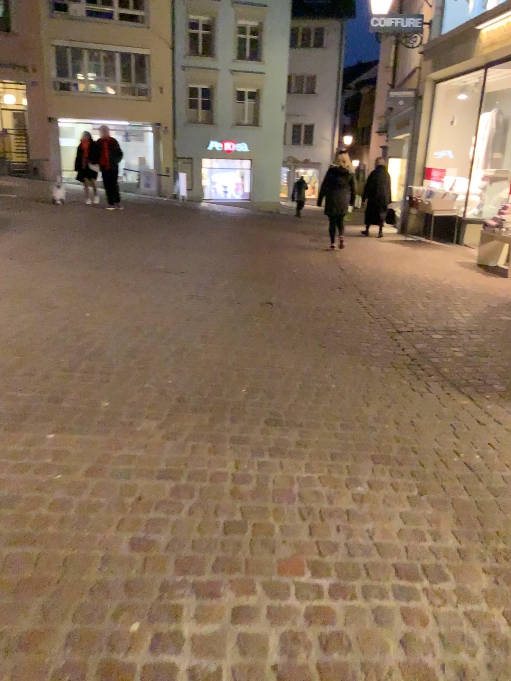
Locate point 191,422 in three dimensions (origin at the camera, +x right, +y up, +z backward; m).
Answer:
(-0.32, -0.45, -2.84)

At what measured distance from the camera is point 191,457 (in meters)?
2.51

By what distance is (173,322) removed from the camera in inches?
172

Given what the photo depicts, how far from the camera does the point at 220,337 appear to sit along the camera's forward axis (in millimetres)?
4145

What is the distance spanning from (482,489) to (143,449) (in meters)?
1.48

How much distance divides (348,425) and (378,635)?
141cm

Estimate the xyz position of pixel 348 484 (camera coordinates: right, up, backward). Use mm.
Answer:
(398, -639, -2395)

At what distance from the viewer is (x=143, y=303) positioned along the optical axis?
472cm

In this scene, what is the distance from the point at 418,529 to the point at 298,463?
1.98 feet

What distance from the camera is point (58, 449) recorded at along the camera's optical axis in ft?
8.16

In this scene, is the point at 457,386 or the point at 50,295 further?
the point at 50,295

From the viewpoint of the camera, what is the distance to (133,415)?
2879mm

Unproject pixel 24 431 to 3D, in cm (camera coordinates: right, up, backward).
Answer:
(-107, -46, -263)

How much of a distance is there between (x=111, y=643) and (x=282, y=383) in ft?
6.75

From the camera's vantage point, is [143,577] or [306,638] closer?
[306,638]

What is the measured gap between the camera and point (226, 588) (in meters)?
1.76

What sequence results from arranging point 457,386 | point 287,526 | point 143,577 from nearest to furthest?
point 143,577 → point 287,526 → point 457,386

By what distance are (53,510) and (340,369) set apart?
2.17 meters

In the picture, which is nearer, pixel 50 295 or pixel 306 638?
pixel 306 638

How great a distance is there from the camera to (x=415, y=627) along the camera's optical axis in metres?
1.65

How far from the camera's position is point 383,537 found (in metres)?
2.06

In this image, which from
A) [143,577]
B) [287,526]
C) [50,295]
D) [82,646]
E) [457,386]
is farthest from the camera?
[50,295]

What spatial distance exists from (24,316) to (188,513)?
8.50ft
